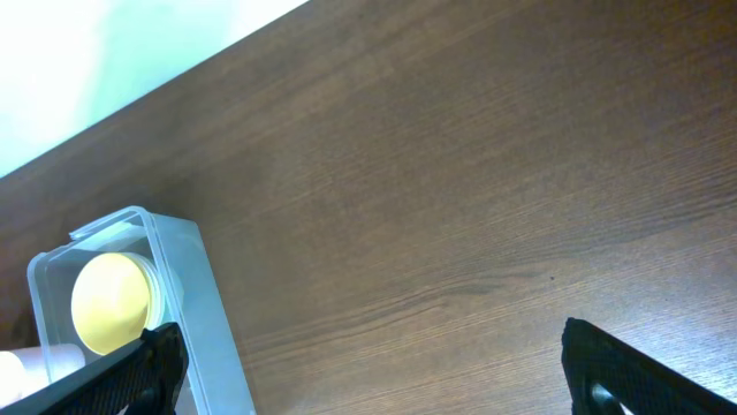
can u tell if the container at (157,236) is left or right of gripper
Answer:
left
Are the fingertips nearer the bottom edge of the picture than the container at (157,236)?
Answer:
yes
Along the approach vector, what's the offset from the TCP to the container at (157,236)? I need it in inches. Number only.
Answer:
11.2
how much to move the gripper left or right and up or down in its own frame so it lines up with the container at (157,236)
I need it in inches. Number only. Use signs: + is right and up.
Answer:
(-9.1, -5.1)
